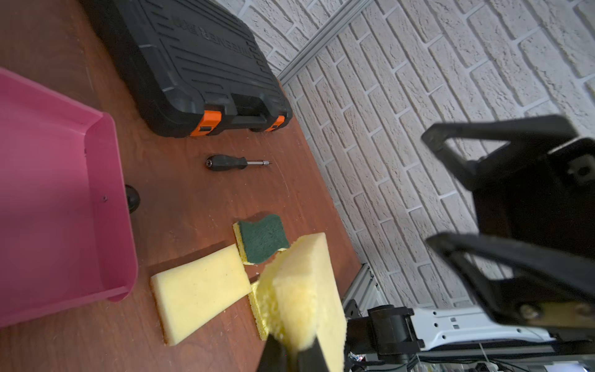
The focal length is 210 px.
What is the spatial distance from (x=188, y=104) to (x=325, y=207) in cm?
47.5

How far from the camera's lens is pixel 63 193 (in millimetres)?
196

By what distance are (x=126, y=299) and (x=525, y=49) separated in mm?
864

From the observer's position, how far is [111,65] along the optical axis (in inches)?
11.85

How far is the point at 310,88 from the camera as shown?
0.779 metres

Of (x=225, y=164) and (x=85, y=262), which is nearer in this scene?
(x=85, y=262)

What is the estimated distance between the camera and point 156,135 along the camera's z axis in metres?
0.311

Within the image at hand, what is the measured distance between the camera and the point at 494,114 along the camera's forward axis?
0.523 m

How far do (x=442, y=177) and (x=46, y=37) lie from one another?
2.652 feet

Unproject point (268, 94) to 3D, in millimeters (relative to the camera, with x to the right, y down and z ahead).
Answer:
(-57, -208, 478)

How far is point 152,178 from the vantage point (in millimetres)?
283

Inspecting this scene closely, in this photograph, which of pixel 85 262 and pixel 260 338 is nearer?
pixel 85 262

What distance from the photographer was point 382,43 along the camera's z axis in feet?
2.100

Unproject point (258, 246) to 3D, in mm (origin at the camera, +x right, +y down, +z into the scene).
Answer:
(-58, 87, 353)

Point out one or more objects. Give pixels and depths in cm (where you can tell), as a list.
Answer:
- green-topped scourer (262, 238): 36.6 cm
- screwdriver (236, 162): 39.6 cm
- sponge (303, 283)

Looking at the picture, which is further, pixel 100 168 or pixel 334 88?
pixel 334 88

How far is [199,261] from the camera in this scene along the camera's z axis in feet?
0.866

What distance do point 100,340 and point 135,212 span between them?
0.398ft
